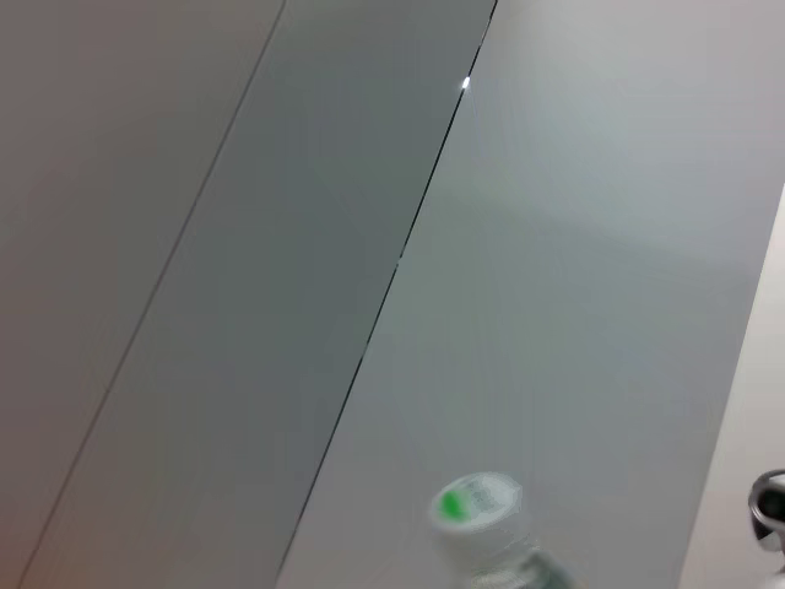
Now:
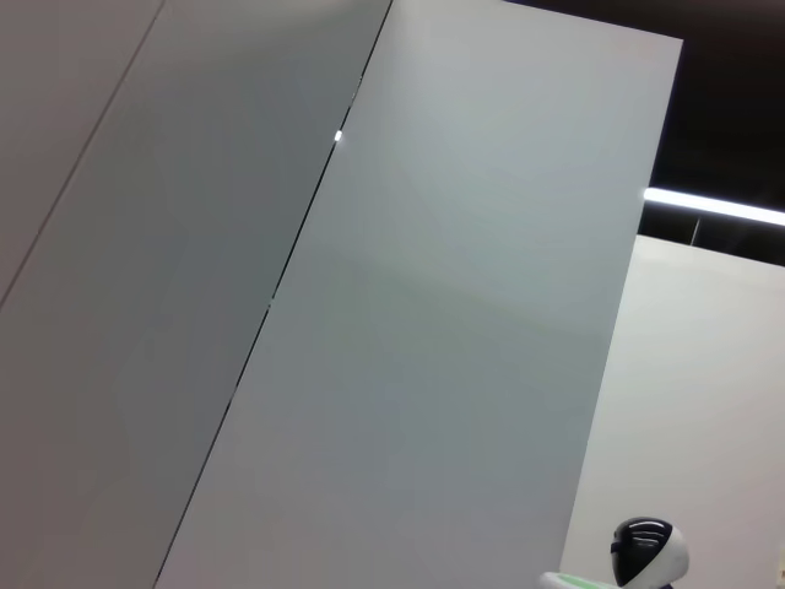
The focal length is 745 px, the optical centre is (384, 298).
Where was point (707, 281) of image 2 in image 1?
out of view
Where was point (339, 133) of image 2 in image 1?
[467, 79]
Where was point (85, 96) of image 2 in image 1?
[240, 50]
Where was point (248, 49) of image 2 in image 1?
out of view
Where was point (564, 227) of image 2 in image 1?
[708, 161]
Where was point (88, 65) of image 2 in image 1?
[243, 20]
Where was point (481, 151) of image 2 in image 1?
[617, 85]
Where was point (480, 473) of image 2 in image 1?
[616, 412]
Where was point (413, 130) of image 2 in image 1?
[545, 67]
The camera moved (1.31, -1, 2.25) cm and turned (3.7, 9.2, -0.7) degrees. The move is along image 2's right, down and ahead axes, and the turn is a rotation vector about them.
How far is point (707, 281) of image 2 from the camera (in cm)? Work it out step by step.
Match in image 1: out of view, so can't triangulate
Depth ≈ 309.8 cm
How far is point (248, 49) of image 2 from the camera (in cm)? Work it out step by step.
Match in image 1: out of view, so can't triangulate
Depth ≈ 69.6 cm
